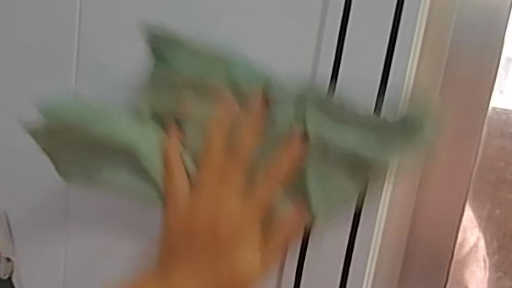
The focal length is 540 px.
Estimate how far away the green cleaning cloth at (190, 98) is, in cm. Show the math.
Edge pixels: (27, 129), (424, 121)
Actual span ≈ 28.9 cm
Apparent span = sqrt((424 - 27)^2 + (129 - 121)^2) = 397 px
Depth = focal length * actual span / apparent span = 540 * 28.9 / 397 = 39.3 cm
